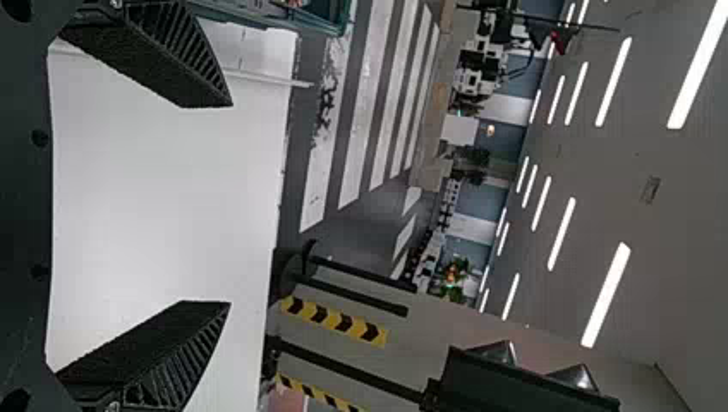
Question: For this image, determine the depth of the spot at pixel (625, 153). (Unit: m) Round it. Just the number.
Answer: 4.3

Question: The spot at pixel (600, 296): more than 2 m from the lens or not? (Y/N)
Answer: Y

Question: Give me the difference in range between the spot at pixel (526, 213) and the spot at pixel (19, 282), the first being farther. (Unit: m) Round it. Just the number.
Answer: 9.5

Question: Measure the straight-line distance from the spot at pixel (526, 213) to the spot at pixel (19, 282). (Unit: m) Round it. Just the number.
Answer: 10.4

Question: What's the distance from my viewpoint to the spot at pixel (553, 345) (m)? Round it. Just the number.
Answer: 2.8

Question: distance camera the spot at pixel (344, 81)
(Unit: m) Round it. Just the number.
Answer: 2.8

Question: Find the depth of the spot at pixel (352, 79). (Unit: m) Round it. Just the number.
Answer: 2.9

